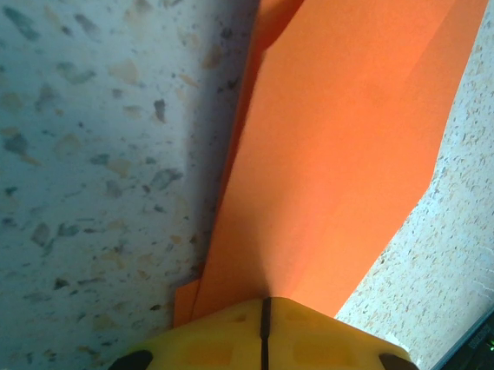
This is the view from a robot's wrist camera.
Measured from the fingertips in the gripper frame, the thin bright orange paper sheet at (355, 70) lies 2.0 centimetres to the right, 6.3 centimetres up and 1.1 centimetres forward.
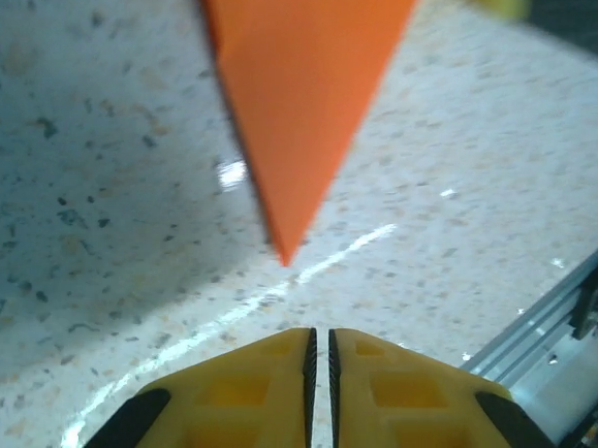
Measured from the fingertips in the gripper frame, the thin bright orange paper sheet at (307, 25) lies 0.4 centimetres to the left, 6.7 centimetres up and 2.9 centimetres forward.
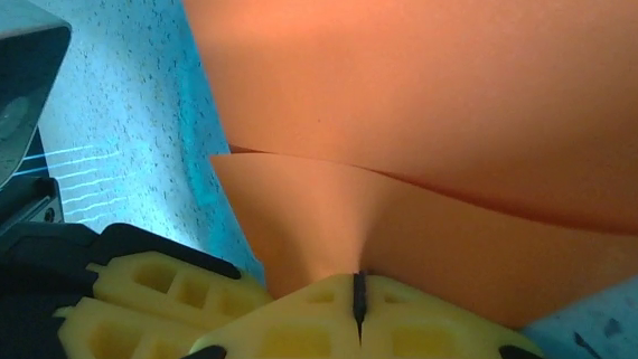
Measured from the fingertips in the gripper frame, the thin bright orange paper sheet at (484, 36) lies 1.6 centimetres to the right, 5.8 centimetres up and 1.0 centimetres back.
